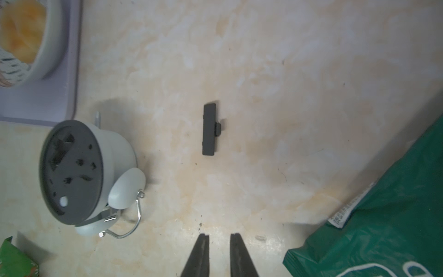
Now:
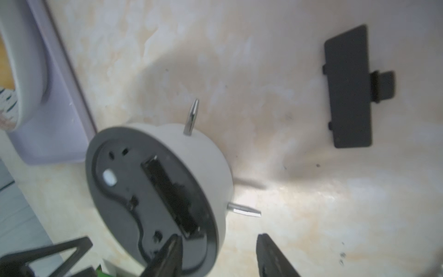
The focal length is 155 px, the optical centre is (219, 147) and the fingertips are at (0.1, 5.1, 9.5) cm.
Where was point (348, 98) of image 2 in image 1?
[208, 131]
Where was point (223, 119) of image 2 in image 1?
[158, 126]
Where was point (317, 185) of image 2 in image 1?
[194, 175]
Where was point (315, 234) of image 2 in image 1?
[189, 208]
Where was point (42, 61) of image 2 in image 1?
[59, 55]
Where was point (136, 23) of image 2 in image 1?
[129, 62]
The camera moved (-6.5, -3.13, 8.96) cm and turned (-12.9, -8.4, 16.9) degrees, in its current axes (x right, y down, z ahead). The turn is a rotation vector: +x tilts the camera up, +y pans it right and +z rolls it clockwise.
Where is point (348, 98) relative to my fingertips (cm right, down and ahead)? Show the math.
Match in image 1: (208, 131)
Lens distortion: small
Corrected for the turn = (208, 131) rotated by (12.9, 8.4, -16.9) degrees = (221, 96)
Parallax in x = 221 - 348 = -127 px
Pixels from centre = 221 - 219 = 2 px
Depth = (focal length * move right - pixels from centre * move ahead) / parallax = (155 * (-6.5) - 2 * 8.96) / (-127) = (-1007.5 - 17.92) / (-127) = -1025.42 / (-127) = 8.1 cm
Right of the camera ~ 6.8 cm
Down from the camera ~ -2.4 cm
From the fingertips = (right, down, depth) - fingertips = (6.8, -2.4, 8.1) - (0.1, 5.1, 9.5) = (6.7, -7.5, -1.4) cm
Is that point where the fingertips would close? no
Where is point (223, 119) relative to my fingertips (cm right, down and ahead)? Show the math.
Match in image 1: (158, 126)
Lens distortion: small
Corrected for the turn = (158, 126) rotated by (12.9, 8.4, -16.9) degrees = (172, 107)
Parallax in x = 172 - 223 = -51 px
Pixels from centre = 172 - 219 = -47 px
Depth = (focal length * move right - pixels from centre * move ahead) / parallax = (155 * (-6.5) - (-47) * 8.96) / (-51) = (-1007.5 - (-421.12)) / (-51) = -586.38 / (-51) = 11.5 cm
Right of the camera ~ 0.3 cm
Down from the camera ~ -1.9 cm
From the fingertips = (right, down, depth) - fingertips = (0.3, -1.9, 11.5) - (0.1, 5.1, 9.5) = (0.2, -7.0, 2.0) cm
Is that point where the fingertips would close? no
